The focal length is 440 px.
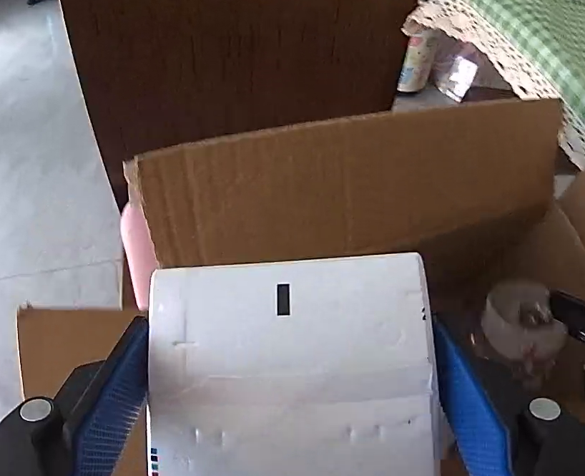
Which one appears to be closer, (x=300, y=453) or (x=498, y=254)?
(x=300, y=453)

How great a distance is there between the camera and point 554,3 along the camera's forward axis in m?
0.346

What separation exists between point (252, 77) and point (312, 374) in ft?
1.393

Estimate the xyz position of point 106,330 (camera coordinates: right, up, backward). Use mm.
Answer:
(-76, -39, -167)

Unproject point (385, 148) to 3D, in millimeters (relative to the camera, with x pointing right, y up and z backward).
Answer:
(54, 51, -249)

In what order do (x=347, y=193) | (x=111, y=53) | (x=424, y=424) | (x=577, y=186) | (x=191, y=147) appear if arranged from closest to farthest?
(x=424, y=424), (x=191, y=147), (x=347, y=193), (x=577, y=186), (x=111, y=53)

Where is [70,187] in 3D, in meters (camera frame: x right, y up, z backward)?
(-0.599, 0.127, -1.079)

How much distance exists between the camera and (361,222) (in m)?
0.261

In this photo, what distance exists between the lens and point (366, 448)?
0.299ft

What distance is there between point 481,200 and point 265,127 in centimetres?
30.9

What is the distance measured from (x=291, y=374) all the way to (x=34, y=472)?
5.9 centimetres

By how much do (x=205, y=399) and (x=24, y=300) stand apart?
1.006 m

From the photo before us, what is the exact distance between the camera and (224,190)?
0.228 meters

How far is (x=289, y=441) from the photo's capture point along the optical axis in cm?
9.3

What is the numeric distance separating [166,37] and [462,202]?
12.33 inches

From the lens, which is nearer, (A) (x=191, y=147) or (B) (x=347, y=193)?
(A) (x=191, y=147)

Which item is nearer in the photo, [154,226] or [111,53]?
[154,226]

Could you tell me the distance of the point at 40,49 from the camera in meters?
1.404

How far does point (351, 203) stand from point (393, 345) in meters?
0.164

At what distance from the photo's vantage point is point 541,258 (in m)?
0.343

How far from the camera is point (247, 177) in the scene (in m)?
0.230

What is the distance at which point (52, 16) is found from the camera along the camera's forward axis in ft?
5.037

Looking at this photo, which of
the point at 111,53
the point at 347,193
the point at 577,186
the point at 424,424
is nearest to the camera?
the point at 424,424
